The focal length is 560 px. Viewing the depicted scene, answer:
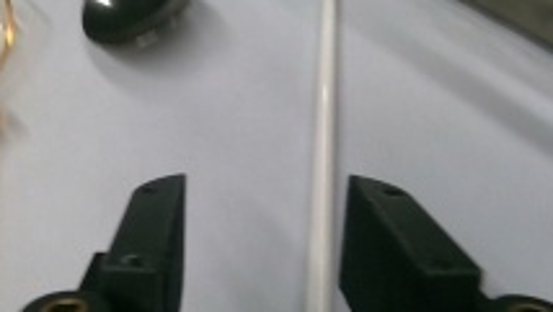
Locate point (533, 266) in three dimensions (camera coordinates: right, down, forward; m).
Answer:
(0.064, 0.028, 0.148)

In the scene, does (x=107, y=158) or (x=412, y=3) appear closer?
(x=107, y=158)

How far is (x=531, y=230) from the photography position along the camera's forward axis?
0.153 meters

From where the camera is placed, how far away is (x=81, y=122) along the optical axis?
6.77 inches

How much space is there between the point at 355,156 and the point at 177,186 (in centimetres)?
8.1

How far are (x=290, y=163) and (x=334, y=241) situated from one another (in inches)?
1.02

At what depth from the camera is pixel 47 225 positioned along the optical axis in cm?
15.4

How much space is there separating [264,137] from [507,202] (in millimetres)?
68

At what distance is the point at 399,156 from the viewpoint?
16.4 cm

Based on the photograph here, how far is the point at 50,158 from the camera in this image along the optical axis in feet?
0.543

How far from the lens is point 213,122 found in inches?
6.69

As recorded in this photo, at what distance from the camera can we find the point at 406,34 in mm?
185

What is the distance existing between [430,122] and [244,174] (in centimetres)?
5.6

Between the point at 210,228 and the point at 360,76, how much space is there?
6.7 centimetres

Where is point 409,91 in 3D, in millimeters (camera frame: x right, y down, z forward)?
(39, -19, 175)

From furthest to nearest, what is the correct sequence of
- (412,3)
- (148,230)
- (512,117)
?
(412,3) → (512,117) → (148,230)

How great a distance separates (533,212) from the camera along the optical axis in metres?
0.156

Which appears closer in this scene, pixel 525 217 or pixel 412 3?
pixel 525 217

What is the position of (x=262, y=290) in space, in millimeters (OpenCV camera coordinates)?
(-4, 35, 144)

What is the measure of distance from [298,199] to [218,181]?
0.023 metres

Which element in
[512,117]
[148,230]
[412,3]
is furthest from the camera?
[412,3]

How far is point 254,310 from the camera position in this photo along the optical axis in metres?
0.142
